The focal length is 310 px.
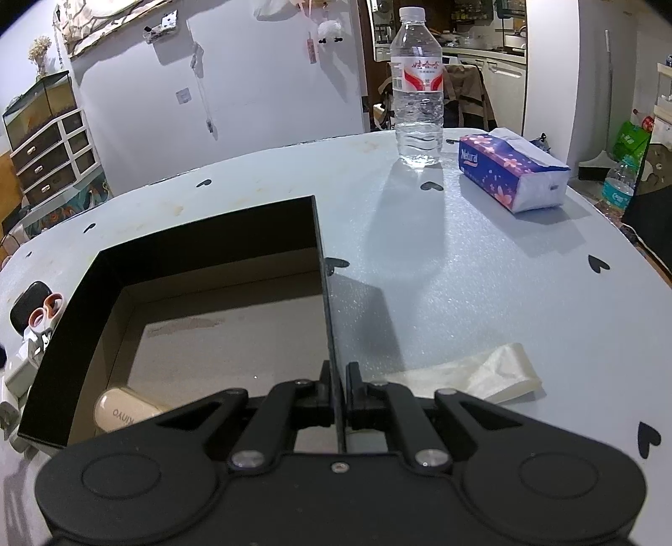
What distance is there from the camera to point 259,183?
406 mm

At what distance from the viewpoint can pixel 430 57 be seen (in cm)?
28.6

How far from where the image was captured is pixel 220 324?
0.223 meters

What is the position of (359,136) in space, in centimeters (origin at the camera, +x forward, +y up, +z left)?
(50.6, 27.5, -2.8)

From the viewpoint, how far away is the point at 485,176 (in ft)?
1.011

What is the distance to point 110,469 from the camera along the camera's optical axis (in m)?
0.041

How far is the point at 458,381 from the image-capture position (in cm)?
16.9

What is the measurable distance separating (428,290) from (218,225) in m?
0.163

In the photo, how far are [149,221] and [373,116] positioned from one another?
1.045 meters

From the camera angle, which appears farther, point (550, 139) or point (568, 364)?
point (550, 139)

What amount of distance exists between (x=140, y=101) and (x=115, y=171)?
1.082ft

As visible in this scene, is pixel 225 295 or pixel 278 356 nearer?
pixel 278 356

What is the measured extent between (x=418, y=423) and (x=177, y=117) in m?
1.286

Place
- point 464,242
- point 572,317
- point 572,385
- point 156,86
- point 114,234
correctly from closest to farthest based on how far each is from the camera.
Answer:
point 572,385 < point 572,317 < point 464,242 < point 114,234 < point 156,86

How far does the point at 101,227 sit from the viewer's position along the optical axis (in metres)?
0.413

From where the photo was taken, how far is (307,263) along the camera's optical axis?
242 mm

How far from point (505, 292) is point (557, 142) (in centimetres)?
161.3

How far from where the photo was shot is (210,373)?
193mm

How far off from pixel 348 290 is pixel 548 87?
68.13 inches

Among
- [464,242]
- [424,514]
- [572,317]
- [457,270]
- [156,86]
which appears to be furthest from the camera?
[156,86]

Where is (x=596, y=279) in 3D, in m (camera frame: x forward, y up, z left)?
(0.209, 0.010, -0.224)

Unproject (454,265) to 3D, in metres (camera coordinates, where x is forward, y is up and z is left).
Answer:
(0.243, 0.021, -0.091)

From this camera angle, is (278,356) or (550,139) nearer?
(278,356)
